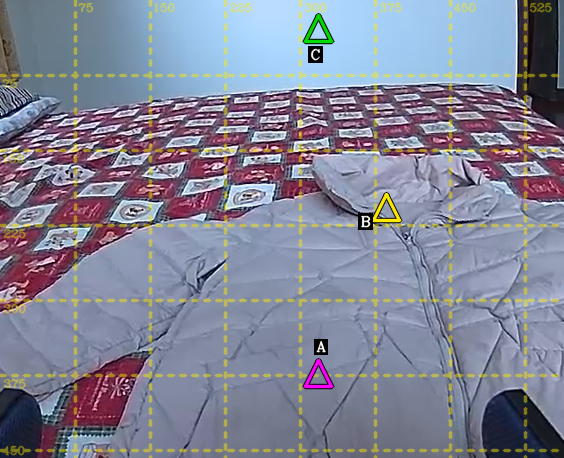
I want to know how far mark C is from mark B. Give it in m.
1.937

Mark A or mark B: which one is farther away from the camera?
mark B

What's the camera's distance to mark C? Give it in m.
2.441

